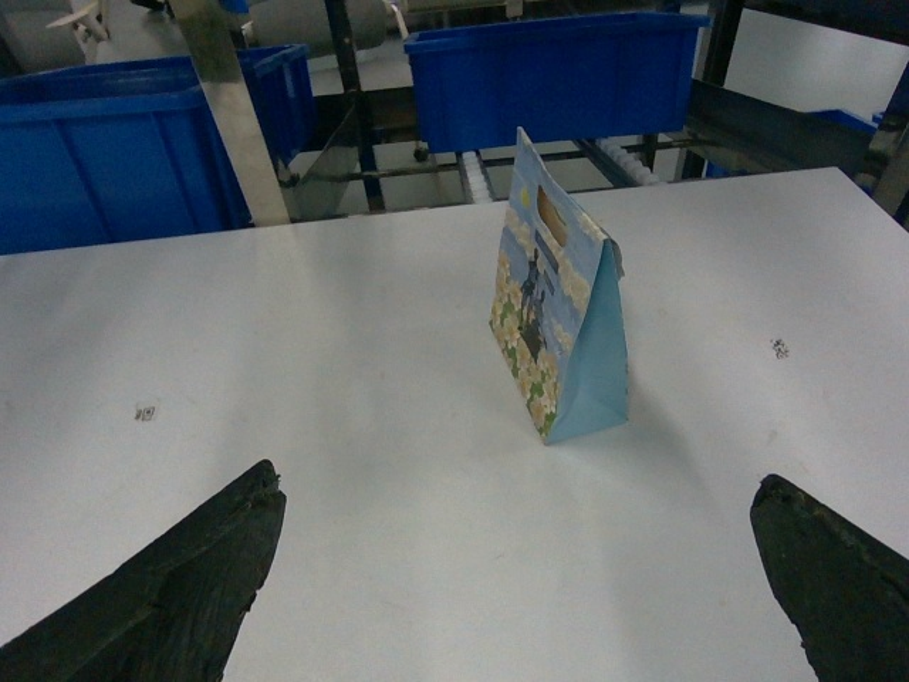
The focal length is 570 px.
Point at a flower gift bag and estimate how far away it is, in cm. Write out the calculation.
Pixel: (557, 326)
Edges: (547, 172), (565, 438)
Size in the image = √((565 - 547)² + (438 - 172)²) = 267 px
True size ≈ 16.1 cm
Depth = focal length · true size / size in the image = 570 · 16.1 / 267 = 34.4 cm
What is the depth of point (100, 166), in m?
0.60
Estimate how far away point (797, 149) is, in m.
0.79
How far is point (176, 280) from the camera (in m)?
0.53
